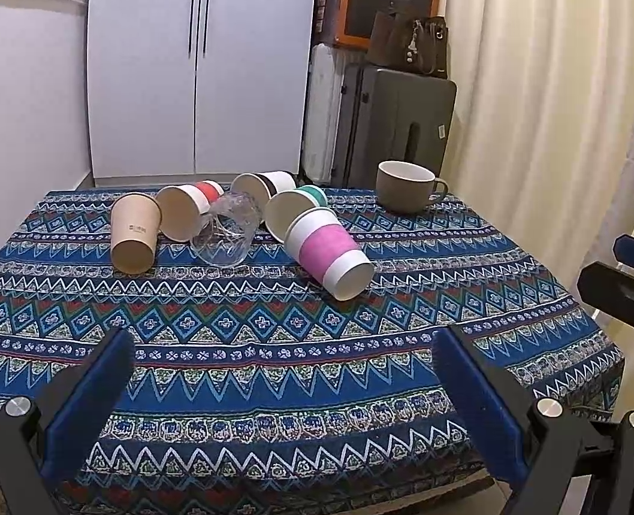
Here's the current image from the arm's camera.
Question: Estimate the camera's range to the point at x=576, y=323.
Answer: 39.9 centimeters.

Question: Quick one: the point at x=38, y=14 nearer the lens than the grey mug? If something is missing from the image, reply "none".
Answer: No.

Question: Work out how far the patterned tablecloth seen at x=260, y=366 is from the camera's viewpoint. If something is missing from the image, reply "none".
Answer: 30.8 centimeters.

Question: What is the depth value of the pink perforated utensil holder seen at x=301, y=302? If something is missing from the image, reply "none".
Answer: none

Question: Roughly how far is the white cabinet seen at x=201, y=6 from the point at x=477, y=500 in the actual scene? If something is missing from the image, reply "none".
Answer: 183.0 centimeters.

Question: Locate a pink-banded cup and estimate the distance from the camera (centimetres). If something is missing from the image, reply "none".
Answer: x=329, y=256, 38.4 centimeters

